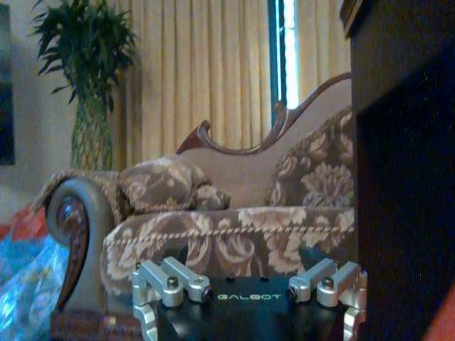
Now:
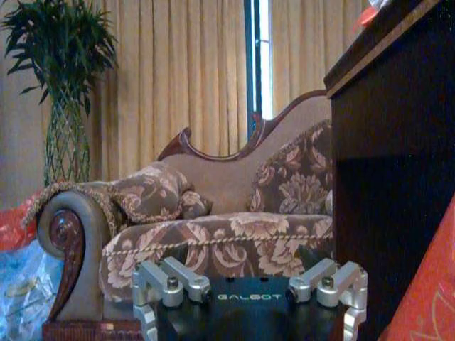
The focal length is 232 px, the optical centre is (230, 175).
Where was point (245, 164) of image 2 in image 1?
[266, 157]
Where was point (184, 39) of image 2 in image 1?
[205, 33]
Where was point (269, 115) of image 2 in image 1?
[294, 105]
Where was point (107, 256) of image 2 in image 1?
[107, 245]
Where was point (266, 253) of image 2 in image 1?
[278, 247]
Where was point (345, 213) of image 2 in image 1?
[370, 188]
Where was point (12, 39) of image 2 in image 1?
[43, 42]
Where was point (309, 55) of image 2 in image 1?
[340, 38]
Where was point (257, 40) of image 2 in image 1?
[281, 28]
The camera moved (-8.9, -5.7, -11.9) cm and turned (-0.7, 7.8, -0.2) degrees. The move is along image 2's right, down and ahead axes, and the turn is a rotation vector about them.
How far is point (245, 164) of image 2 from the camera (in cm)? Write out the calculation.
In image 1: (266, 157)
Lens distortion: small
With the camera's turn undone = (266, 157) rotated by (0.7, -7.8, 0.2) degrees = (234, 154)
Shift in x = 234 - 245 = -11 px
Pixels from centre = 234 - 230 = 4 px
Depth = (focal length * move right - pixels from centre * move ahead) / shift = (232 * (-8.9) - 4 * (-11.9)) / (-11) = (-2064.8 - (-47.6)) / (-11) = -2017.2 / (-11) = 183.4 cm
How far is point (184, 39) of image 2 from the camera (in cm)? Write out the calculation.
In image 1: (205, 33)
Lens distortion: small, but non-square pixels can throw off triangulation
Estimated depth ≈ 249.0 cm
